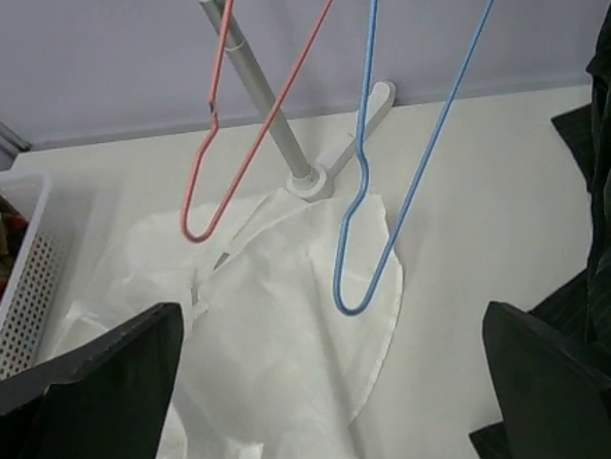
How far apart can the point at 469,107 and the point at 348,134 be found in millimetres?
166

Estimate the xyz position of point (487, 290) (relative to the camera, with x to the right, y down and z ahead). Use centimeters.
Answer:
(19.8, 6.6, 58.0)

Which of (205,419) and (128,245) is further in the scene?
(128,245)

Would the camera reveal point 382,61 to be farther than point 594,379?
Yes

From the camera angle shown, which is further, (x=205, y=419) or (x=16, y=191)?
(x=16, y=191)

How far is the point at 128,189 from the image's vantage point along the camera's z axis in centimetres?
86.4

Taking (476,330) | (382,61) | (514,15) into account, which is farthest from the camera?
(382,61)

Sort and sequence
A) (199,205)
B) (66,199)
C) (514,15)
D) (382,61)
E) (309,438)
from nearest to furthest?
(309,438)
(514,15)
(382,61)
(199,205)
(66,199)

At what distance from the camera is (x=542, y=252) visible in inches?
22.86

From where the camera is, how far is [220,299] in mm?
656

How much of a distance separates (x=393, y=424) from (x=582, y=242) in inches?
11.06

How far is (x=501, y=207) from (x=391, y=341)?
0.669ft

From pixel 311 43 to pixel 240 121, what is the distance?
20.1 centimetres

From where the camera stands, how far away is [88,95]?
894 mm

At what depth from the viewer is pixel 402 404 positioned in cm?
54.9

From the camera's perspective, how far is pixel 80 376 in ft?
0.314

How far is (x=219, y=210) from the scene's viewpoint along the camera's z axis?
2.380ft

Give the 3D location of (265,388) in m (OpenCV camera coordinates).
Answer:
(-0.043, 0.171, 0.586)

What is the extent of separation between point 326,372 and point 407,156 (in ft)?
1.018

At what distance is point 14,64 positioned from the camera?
2.814 ft

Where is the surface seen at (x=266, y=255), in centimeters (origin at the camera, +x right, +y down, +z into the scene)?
(-4.6, 3.1, 65.4)

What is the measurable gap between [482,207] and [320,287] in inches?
8.41

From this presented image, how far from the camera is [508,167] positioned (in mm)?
652
